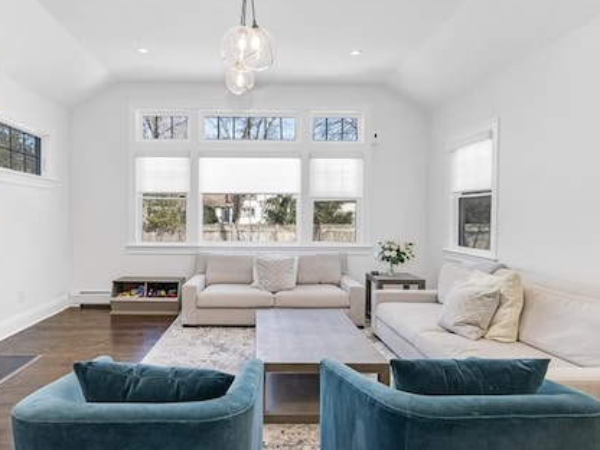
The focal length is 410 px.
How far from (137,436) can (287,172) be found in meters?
4.86

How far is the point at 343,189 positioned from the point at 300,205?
25.6 inches

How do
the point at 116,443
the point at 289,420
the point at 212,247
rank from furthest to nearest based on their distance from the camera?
the point at 212,247
the point at 289,420
the point at 116,443

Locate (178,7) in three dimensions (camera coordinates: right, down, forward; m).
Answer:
(-1.09, -1.93, 3.56)

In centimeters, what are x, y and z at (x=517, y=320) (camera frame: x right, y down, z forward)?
(156, 70, 315)

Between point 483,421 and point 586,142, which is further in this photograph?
point 586,142

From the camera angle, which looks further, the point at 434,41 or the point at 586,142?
the point at 434,41

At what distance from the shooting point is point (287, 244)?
18.9ft

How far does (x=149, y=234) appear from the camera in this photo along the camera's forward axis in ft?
18.5

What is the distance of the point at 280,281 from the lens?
197 inches

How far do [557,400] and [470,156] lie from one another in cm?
396

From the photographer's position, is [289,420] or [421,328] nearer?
[289,420]

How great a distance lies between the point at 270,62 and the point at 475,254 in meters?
3.19

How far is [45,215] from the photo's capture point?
4.74 m

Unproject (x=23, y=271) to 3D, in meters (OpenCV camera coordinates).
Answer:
(-3.13, 0.53, 4.31)

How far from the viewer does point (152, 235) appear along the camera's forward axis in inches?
222

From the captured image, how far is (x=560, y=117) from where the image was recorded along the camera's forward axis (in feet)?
11.4

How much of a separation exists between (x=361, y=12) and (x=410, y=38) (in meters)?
0.81

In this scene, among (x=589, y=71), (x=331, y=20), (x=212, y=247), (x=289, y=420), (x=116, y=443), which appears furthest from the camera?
(x=212, y=247)

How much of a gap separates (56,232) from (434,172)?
505cm

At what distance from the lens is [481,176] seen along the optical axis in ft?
15.4

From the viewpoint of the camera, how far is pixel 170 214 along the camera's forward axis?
5662 millimetres

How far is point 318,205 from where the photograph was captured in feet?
19.2
